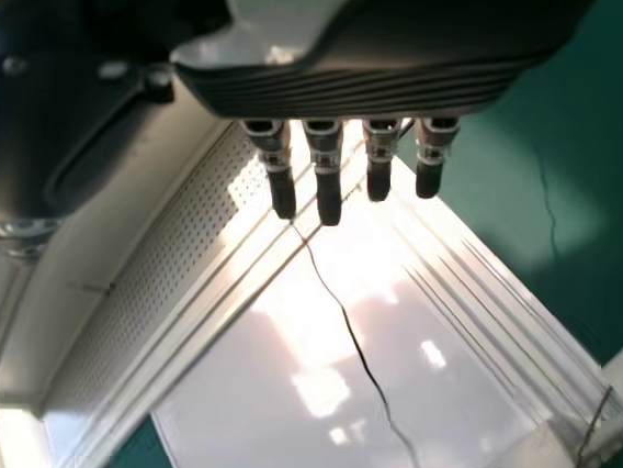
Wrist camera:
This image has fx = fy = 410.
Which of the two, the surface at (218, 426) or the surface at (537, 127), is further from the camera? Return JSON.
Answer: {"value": "surface at (218, 426)"}
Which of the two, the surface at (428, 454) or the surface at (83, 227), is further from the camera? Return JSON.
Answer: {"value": "surface at (83, 227)"}
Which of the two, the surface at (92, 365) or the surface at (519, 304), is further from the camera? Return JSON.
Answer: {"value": "surface at (92, 365)"}
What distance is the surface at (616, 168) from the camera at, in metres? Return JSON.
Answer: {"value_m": 0.463}
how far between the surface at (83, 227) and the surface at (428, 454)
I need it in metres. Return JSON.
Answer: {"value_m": 0.868}
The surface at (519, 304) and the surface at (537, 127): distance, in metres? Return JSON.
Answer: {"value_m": 0.262}
